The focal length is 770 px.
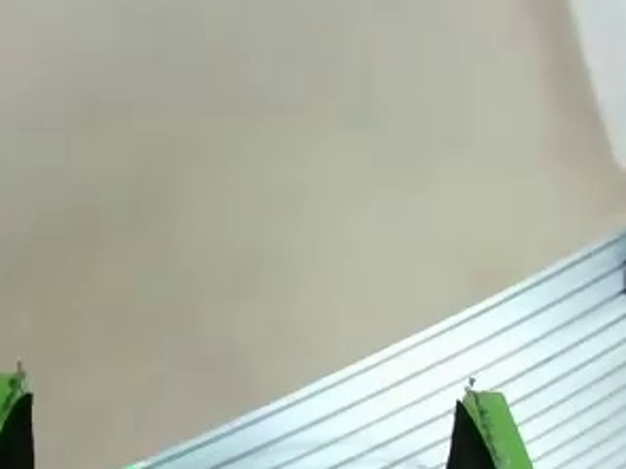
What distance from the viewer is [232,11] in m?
0.393

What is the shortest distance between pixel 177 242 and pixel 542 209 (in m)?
0.234

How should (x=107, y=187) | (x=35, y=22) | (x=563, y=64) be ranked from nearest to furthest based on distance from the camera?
(x=35, y=22) < (x=107, y=187) < (x=563, y=64)

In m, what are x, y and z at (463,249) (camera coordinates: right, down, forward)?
(0.096, 0.010, 0.482)

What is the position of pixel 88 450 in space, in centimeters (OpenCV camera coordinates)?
(-14.1, 14.0, 46.6)

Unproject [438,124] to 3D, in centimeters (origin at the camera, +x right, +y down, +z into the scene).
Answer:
(7.4, -6.4, 44.6)

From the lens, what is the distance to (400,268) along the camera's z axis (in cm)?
47.5

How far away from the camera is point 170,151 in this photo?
0.411 metres

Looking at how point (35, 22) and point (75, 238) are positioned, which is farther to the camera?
point (75, 238)

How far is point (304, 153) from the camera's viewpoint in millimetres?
431

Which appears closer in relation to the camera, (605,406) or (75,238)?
(75,238)

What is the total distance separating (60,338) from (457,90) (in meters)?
0.275

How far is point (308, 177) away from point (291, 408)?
0.957 feet

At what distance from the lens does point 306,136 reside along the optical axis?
1.405 feet

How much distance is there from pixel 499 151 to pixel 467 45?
7.0 cm

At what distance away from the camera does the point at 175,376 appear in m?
0.461

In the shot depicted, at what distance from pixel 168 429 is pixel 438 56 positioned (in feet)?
0.927

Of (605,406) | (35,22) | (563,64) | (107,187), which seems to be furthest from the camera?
(605,406)

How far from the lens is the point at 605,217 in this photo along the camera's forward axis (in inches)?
19.81

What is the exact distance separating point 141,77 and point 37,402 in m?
0.209

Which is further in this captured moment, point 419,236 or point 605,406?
point 605,406

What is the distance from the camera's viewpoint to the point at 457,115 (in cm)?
44.8

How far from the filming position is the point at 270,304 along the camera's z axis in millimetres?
461
